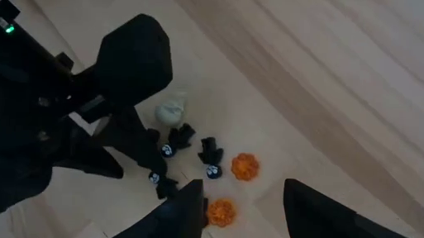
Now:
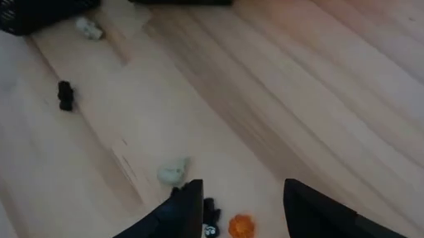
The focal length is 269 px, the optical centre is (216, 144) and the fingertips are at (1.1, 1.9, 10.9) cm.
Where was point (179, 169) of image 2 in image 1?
[178, 107]
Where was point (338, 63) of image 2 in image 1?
out of view
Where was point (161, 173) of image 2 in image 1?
[159, 111]
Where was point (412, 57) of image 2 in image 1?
out of view
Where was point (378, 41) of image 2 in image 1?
out of view
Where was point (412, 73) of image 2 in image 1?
out of view
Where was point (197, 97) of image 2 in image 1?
[195, 28]
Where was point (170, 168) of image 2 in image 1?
[169, 106]
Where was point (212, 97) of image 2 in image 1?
[212, 28]
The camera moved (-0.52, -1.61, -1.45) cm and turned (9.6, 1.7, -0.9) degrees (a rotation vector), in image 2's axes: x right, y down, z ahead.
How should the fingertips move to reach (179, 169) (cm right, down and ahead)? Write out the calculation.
In image 1: (178, 107)
Lens distortion: small
Corrected for the turn = (178, 107) rotated by (-9.6, -1.7, 0.9) degrees = (170, 152)
Disparity in y = 152 − 169 = -17 px
Pixels from centre = 152 − 144 = 8 px
Depth = (focal length × move down − pixels from centre × move ahead) ÷ disparity = (269 × (-1.61) − 8 × (-1.45)) ÷ (-17) = (-433.09 − (-11.6)) ÷ (-17) = -421.49 ÷ (-17) = 24.8 cm
Right of the camera = (x − centre x) × depth ÷ focal length = (179 − 216) × 24.8 ÷ 269 = -3.4 cm
Down from the camera = (y − centre y) × depth ÷ focal length = (169 − 144) × 24.8 ÷ 269 = 2.3 cm
Offset = (right, down, depth) − fingertips = (-3.4, 2.3, 24.8) − (1.1, 1.9, 10.9) = (-4.5, 0.4, 13.9) cm
Is that point where the fingertips would close? no
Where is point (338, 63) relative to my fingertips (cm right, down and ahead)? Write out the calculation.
In image 1: out of view, so can't triangulate
Estimated depth ≈ 24.5 cm
Right of the camera ≈ 11.2 cm
Down from the camera ≈ -7.5 cm
Offset = (right, down, depth) − fingertips = (11.2, -7.5, 24.5) − (1.1, 1.9, 10.9) = (10.1, -9.4, 13.6) cm
Is that point where the fingertips would close? no
